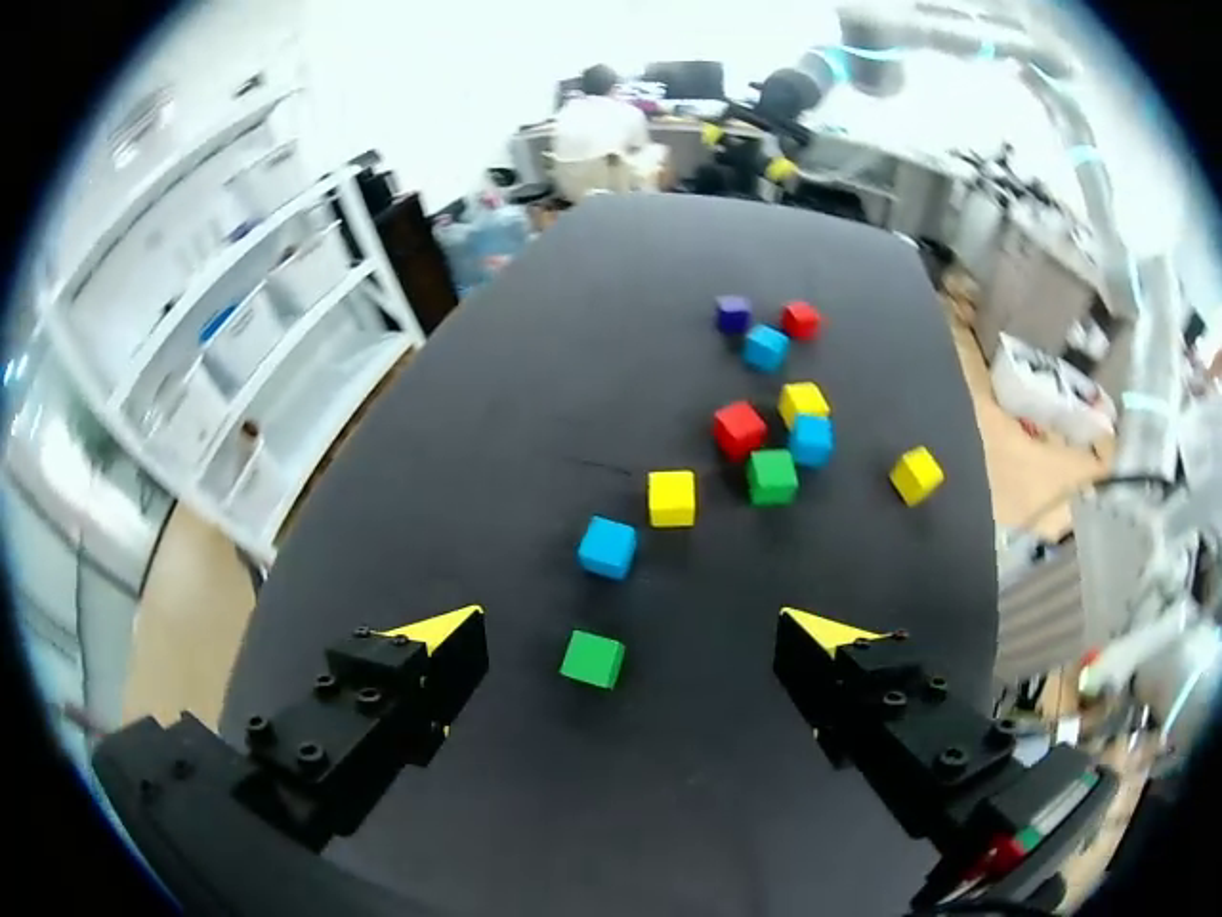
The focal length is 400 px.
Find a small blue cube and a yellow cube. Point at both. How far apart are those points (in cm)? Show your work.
Small blue cube: pixel (608, 545), depth ≈ 26.7 cm
Yellow cube: pixel (673, 488), depth ≈ 28.9 cm
Offset in the image plane ≈ 5.9 cm
Depth offset = 28.9 − 26.7 = 2.2 cm
Total distance = √(offset in the image plane² + depth offset²) = √(5.9² + 2.2²) = 6.3 cm
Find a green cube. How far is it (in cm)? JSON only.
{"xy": [592, 658], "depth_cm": 22.7}
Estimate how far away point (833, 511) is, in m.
0.29
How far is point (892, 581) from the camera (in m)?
0.25
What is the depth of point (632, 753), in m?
0.21
